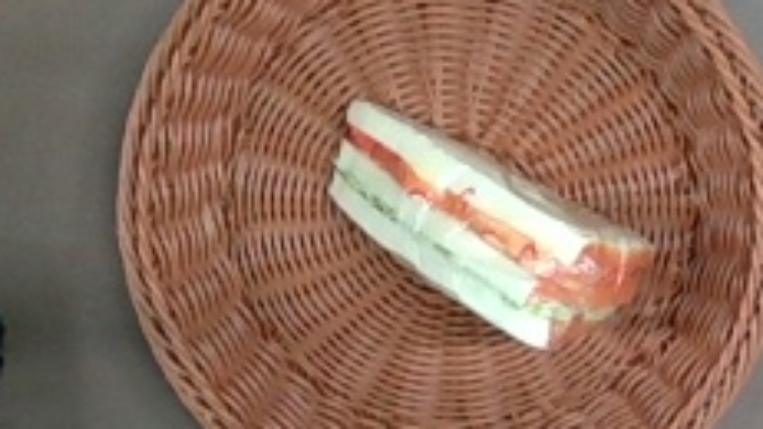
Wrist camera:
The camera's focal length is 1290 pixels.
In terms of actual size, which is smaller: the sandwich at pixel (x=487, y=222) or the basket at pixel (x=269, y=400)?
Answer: sandwich
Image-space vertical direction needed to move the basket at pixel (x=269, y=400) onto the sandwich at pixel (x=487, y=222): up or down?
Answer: up
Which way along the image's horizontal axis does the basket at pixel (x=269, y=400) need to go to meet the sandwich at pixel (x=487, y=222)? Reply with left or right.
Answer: right
